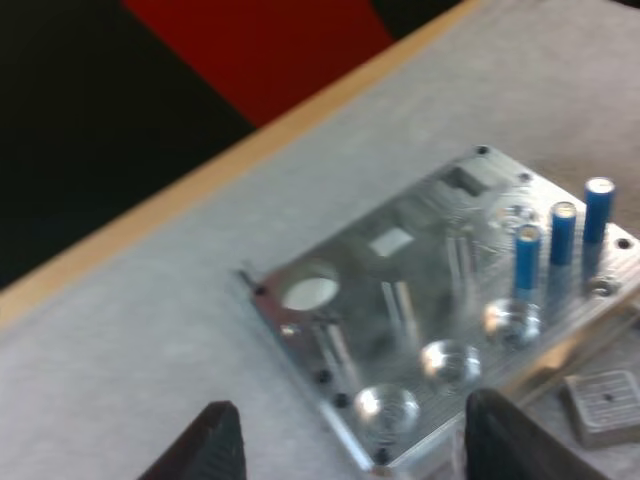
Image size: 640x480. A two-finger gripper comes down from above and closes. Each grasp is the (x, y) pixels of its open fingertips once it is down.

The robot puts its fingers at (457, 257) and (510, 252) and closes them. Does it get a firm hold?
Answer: No

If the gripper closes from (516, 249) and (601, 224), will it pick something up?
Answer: No

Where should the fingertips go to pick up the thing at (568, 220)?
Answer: [[531, 240], [590, 239]]

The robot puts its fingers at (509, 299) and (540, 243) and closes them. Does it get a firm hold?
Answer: No

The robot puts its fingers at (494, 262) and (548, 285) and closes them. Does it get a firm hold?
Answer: Yes

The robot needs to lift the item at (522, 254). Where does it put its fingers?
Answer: [[486, 263], [566, 278]]

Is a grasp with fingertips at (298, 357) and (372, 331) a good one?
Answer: Yes

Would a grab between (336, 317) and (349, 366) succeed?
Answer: Yes

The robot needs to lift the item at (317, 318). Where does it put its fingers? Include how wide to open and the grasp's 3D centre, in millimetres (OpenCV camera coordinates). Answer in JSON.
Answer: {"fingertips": [[309, 356], [362, 333]], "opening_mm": 39, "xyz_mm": [2, 63, 406]}

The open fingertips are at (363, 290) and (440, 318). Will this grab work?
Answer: Yes

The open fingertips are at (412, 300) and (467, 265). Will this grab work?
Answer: No

